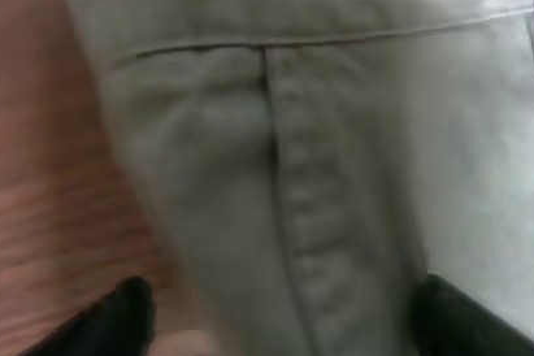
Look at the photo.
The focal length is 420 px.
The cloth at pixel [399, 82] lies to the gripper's right.
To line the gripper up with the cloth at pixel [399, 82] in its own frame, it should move 2.8 centimeters to the right and 4.3 centimeters up.
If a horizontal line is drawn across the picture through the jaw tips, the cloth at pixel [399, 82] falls above it.
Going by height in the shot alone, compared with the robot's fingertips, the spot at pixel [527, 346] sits lower.
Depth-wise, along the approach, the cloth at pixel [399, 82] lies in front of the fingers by 2.5 centimeters.
